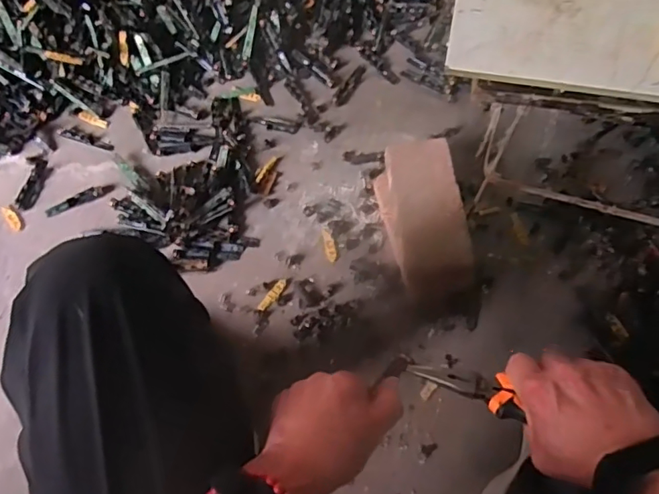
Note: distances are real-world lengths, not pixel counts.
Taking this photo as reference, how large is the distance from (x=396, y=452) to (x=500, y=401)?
378 mm

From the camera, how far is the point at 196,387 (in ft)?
1.25

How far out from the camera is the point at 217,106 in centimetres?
95.3

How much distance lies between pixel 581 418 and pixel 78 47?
93.9cm

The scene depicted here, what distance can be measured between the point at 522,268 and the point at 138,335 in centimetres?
63.6

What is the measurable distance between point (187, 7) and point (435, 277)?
632 millimetres

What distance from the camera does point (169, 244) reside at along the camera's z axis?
2.809 ft

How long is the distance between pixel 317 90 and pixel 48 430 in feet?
2.47

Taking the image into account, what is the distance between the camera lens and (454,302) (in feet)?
2.71

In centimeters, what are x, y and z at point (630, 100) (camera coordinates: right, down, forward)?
(25.4, -12.4, 45.1)

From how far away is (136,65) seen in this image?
93.7 centimetres

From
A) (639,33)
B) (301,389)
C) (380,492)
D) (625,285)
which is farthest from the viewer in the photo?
(625,285)

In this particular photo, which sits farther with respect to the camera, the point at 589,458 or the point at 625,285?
the point at 625,285

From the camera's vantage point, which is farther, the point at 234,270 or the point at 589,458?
the point at 234,270

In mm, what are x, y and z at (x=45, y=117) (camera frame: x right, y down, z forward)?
(-493, -225, 933)

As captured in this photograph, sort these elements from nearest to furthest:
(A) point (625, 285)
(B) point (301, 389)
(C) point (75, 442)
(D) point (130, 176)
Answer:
(C) point (75, 442) → (B) point (301, 389) → (A) point (625, 285) → (D) point (130, 176)

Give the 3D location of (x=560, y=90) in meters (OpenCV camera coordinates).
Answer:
(0.197, -0.134, 0.457)

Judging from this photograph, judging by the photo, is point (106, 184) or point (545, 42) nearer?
point (545, 42)

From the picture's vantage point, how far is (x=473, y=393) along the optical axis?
0.42m

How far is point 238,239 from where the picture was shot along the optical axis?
0.86m

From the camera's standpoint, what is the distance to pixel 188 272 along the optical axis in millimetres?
837

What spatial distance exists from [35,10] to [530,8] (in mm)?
798

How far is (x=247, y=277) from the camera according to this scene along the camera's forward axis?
0.84m
